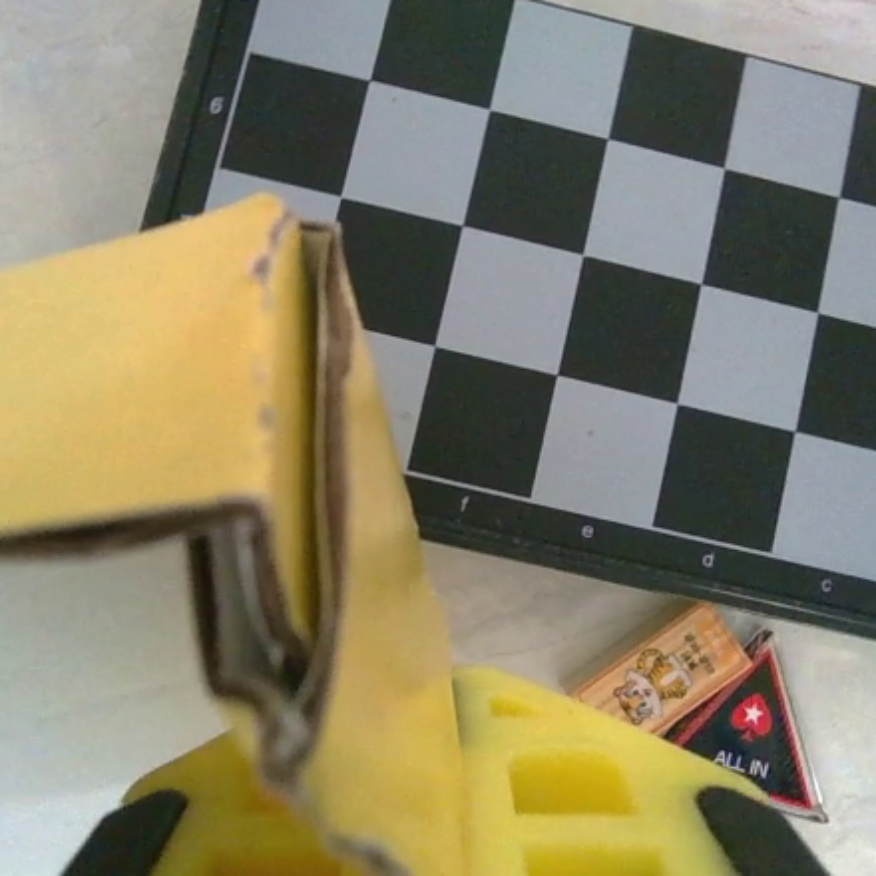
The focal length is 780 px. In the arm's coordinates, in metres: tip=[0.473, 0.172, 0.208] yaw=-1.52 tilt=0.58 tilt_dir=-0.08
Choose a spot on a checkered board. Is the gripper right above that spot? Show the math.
Checkered board: at (695, 269)
Spot straight below the gripper: (398, 583)
Error right in the picture ≈ 0.097 m
Error up in the picture ≈ 0.097 m
Picture right, in the arm's axes = (cos(yaw), sin(yaw)) = (cos(-1.52), sin(-1.52)) = (0.051, -0.999)
Picture up, in the arm's axes = (-sin(yaw), cos(yaw)) = (0.999, 0.051)
Move = error right × picture right + error up × picture up = 0.097 × (0.051, -0.999) + 0.097 × (0.999, 0.051) = (0.102, -0.092) m
Target = tip + move = (0.473, 0.172) + (0.102, -0.092) = (0.575, 0.080) m
Length of the move = √(0.102² + (-0.092)²) = 0.137 m
Lined up (within 0.02 m)? 0.137 ≥ 0.02, so no
